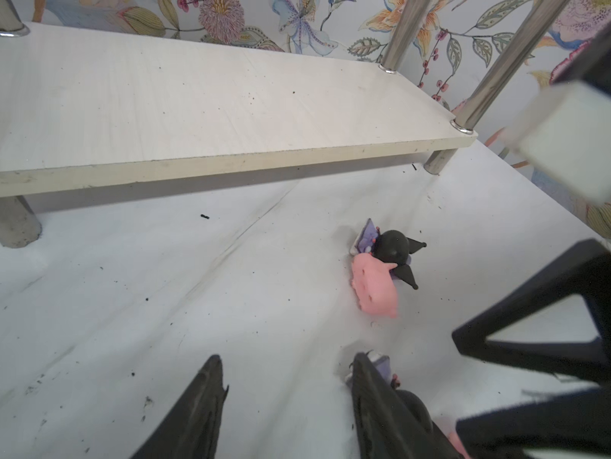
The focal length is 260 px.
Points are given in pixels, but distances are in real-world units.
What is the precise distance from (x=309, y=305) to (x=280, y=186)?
0.127 meters

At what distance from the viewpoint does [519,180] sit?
1.534ft

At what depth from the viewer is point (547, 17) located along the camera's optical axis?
0.260 m

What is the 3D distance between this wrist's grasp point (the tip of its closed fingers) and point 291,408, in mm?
83

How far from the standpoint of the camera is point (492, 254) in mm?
314

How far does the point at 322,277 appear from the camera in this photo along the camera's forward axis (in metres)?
0.223

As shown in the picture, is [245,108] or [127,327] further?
[245,108]

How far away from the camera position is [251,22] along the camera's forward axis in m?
0.523

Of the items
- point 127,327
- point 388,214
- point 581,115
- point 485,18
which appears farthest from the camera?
point 485,18

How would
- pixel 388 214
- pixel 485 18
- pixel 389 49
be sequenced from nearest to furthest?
pixel 388 214 < pixel 389 49 < pixel 485 18

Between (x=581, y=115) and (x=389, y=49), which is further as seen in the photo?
(x=389, y=49)

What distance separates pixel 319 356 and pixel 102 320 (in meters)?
0.143

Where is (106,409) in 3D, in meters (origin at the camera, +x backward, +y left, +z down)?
(-0.131, 0.106, 0.089)

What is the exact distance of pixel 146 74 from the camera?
216 millimetres

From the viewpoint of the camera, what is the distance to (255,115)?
0.740 ft

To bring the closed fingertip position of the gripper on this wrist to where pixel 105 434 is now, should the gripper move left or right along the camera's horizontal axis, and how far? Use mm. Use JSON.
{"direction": "left", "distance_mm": 95}

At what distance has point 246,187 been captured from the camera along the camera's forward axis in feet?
0.855

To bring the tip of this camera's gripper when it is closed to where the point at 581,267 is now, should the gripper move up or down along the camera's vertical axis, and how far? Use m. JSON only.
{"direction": "up", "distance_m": 0.033}

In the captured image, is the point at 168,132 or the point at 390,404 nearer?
the point at 390,404

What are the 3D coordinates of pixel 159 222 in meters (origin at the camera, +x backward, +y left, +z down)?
(-0.206, 0.122, -0.005)

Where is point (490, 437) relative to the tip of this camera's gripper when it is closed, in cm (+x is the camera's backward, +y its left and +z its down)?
(-1.1, -7.8, 2.6)

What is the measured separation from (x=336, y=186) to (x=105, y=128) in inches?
8.80

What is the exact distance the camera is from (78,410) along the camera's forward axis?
0.419 ft

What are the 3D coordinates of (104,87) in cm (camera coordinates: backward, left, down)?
(-18.8, 15.7, -10.4)

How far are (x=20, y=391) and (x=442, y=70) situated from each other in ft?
2.716

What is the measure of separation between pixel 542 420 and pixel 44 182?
246 millimetres

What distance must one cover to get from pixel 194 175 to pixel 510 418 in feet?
0.661
